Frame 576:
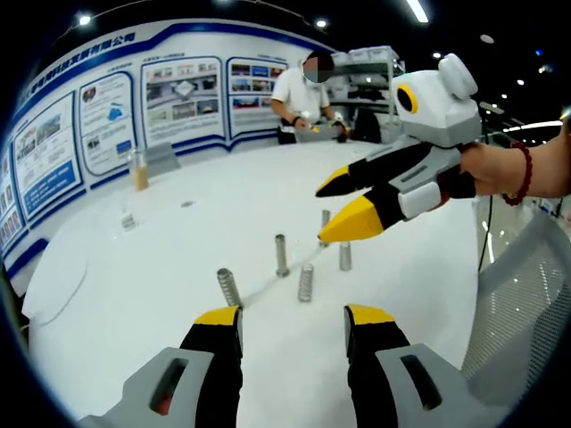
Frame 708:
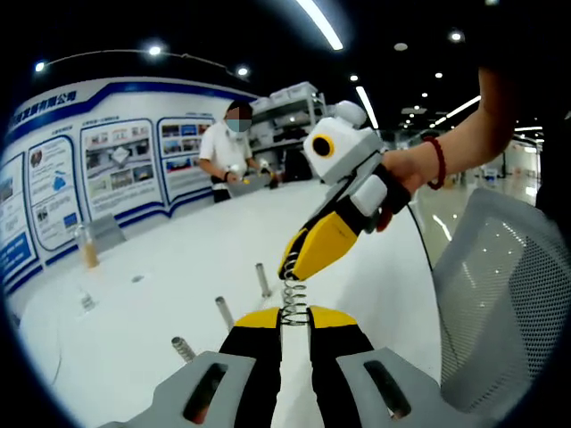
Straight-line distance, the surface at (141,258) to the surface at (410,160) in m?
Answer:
0.737 m
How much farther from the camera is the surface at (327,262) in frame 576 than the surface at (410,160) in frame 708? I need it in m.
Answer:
0.070 m
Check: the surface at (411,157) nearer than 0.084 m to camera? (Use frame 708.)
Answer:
no
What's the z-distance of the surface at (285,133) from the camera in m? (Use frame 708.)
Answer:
2.350 m
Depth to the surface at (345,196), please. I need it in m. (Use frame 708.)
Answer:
0.138 m
